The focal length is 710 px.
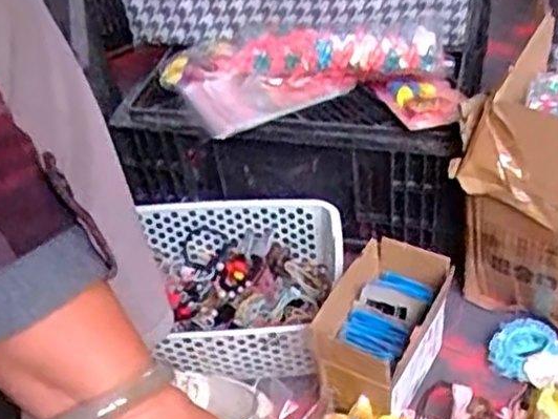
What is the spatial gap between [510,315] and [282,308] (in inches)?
10.17

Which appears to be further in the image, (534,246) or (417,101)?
(417,101)

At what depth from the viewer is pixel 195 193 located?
872 mm

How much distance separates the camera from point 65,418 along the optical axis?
0.371m

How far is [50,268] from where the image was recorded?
0.361 metres

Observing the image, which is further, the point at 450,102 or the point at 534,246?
the point at 450,102

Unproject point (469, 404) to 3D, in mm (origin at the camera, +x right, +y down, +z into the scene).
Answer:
(182, 187, 656)

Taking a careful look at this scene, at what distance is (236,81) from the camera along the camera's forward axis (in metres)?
0.836

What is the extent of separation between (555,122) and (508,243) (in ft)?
0.456

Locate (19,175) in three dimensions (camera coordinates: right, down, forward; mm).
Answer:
(-127, -16, 372)

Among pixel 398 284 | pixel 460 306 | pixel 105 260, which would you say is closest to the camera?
pixel 105 260

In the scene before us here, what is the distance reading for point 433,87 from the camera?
2.550 feet

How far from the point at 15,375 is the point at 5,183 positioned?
3.76 inches

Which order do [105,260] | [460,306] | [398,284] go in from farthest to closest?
[460,306], [398,284], [105,260]

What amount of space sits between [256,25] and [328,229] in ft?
0.895

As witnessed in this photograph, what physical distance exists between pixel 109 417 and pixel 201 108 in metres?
0.477

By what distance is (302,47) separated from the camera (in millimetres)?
814

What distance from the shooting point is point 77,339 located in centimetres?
36.6

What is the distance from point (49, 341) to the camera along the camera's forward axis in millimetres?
361

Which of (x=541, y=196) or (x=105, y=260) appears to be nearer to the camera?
(x=105, y=260)

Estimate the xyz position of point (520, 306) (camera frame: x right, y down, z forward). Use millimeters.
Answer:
(270, 107, 768)

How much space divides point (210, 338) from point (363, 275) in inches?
6.40

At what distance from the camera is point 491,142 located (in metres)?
0.652
